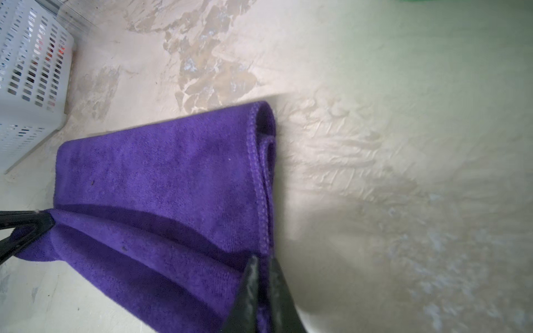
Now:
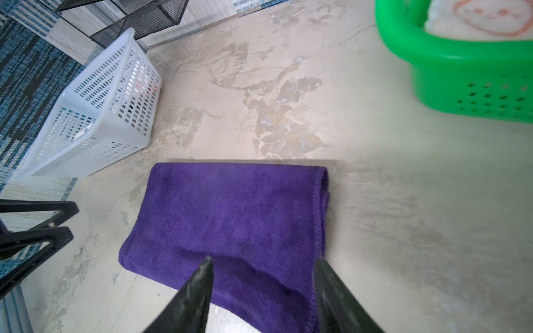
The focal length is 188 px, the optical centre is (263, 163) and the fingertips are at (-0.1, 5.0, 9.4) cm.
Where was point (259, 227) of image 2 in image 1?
[186, 205]
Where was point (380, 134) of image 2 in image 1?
[330, 53]
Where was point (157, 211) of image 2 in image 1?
[69, 204]
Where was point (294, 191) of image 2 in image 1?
[225, 144]
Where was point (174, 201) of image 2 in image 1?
[87, 188]
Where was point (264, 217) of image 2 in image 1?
[192, 189]
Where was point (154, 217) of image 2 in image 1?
[63, 214]
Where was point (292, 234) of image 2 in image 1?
[228, 206]
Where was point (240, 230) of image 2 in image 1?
[163, 213]
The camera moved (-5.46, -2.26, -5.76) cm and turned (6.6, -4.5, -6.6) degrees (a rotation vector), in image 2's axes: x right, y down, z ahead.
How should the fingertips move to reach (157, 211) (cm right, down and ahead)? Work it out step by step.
Match in image 1: (69, 204)
Lens distortion: small
With the camera's turn undone = (69, 204) rotated by (-6.6, 4.5, 6.6) degrees = (89, 202)
Parallax in x = 89 − 157 = -68 px
Pixels from centre = 89 − 263 = -174 px
Depth = (focal length × move right − pixels from centre × move ahead) ÷ parallax = (188 × (-5.46) − (-174) × (-5.76)) ÷ (-68) = (-1026.48 − 1002.24) ÷ (-68) = -2028.72 ÷ (-68) = 29.8 cm
Right of the camera ≈ -16.9 cm
Down from the camera ≈ 7.2 cm
Offset = (right, down, depth) − fingertips = (-16.9, 7.2, 29.8) − (-0.1, 5.0, 9.4) = (-16.8, 2.2, 20.4) cm
If I closed now, would that point be between the fingertips? no
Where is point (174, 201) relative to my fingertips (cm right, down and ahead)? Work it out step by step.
Match in image 1: (87, 188)
Lens distortion: small
With the camera's turn undone = (87, 188) rotated by (-6.6, 4.5, 6.6) degrees = (108, 189)
Parallax in x = 108 − 174 = -66 px
Pixels from centre = 108 − 263 = -155 px
Depth = (focal length × move right − pixels from centre × move ahead) ÷ parallax = (188 × (-5.46) − (-155) × (-5.76)) ÷ (-66) = (-1026.48 − 892.8) ÷ (-66) = -1919.28 ÷ (-66) = 29.1 cm
Right of the camera ≈ -13.8 cm
Down from the camera ≈ 5.4 cm
Offset = (right, down, depth) − fingertips = (-13.8, 5.4, 29.1) − (-0.1, 5.0, 9.4) = (-13.7, 0.4, 19.7) cm
If I closed now, would that point be between the fingertips? no
